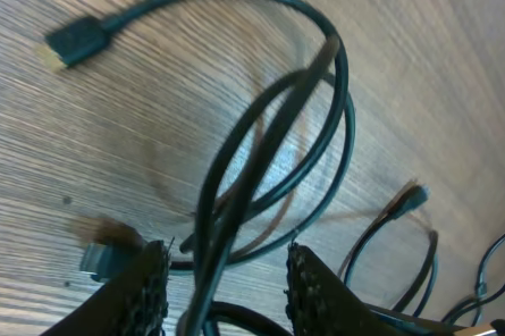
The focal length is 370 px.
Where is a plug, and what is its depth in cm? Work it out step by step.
Location: (77, 41)
Edges: (42, 58), (102, 28)
Size in pixels = √((102 - 42)² + (58 - 28)²) = 67 px
Actual size ≈ 2.7 cm
Distance from the camera = focal length · actual size / size in pixels = 370 · 2.7 / 67 = 14.9 cm
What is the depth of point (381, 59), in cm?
25.3
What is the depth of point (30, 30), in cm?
14.1
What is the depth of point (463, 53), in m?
0.303
